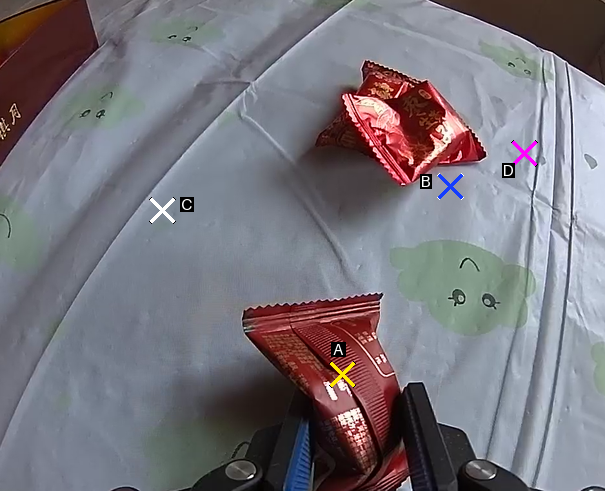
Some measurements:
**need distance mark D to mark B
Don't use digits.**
Seven centimetres.

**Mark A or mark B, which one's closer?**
Mark A.

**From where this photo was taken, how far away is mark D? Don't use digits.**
Twenty centimetres.

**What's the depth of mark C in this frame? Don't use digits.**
Seventeen centimetres.

